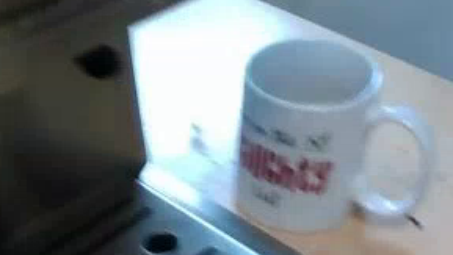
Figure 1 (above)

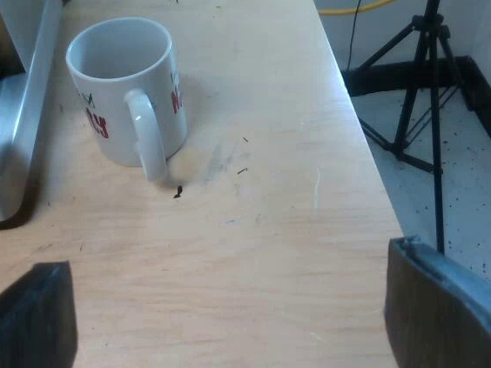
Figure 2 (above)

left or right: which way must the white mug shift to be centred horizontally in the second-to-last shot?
left
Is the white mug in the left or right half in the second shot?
left
